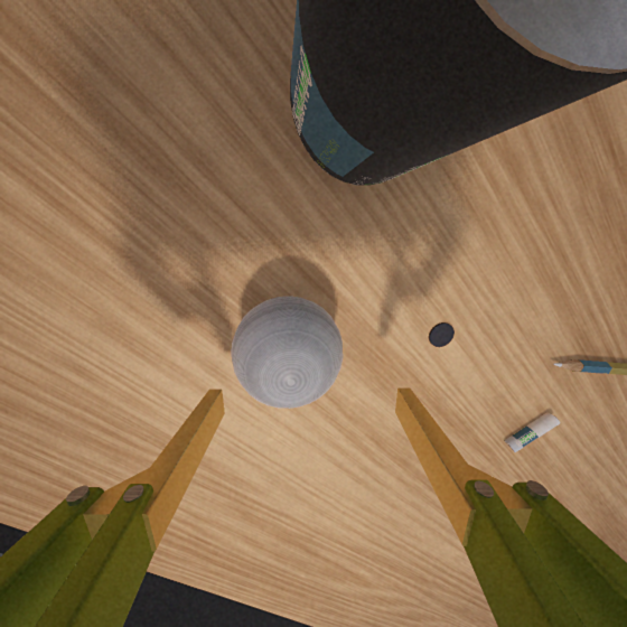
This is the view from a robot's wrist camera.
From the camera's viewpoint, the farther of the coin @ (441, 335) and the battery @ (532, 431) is the battery.
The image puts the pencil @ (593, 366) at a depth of 18.9 cm.
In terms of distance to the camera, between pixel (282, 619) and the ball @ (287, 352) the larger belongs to pixel (282, 619).
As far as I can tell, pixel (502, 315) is 17.3 cm from the camera.
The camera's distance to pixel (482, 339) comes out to 17.8 cm.
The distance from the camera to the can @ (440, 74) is 4.2 cm.
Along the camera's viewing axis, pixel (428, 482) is 22.3 cm out.
